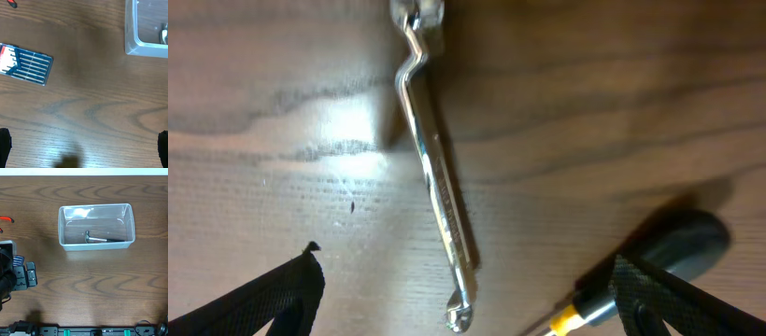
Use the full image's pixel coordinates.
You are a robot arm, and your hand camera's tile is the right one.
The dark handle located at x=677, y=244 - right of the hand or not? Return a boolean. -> True
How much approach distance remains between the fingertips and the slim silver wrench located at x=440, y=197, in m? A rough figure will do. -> About 0.03 m.
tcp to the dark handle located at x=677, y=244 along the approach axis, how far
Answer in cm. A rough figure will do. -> About 3 cm.
